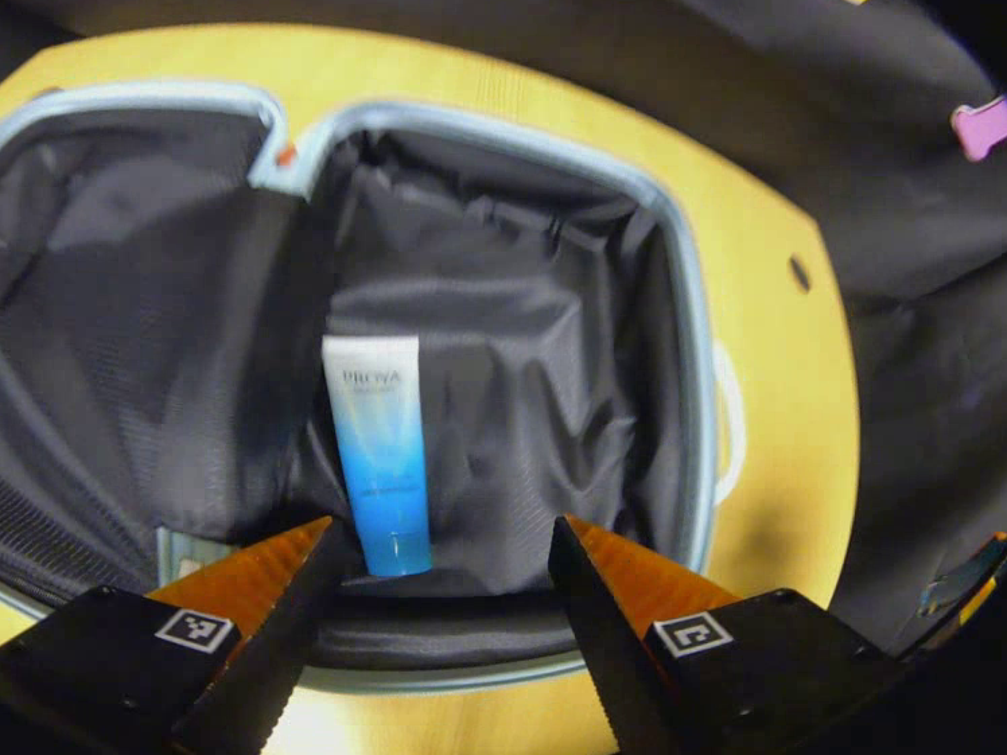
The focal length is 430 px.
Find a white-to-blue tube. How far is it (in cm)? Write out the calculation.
Position in the image: (370, 364)
Opposite edges: (341, 456), (423, 451)
Size in the image = √((423 - 341)² + (456 - 451)²) = 82 px
Actual size ≈ 3.8 cm
Depth = focal length × actual size / size in the image = 430 × 3.8 / 82 = 19.9 cm
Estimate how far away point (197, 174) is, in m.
0.173
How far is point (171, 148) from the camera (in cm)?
17.3
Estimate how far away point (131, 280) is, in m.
0.153
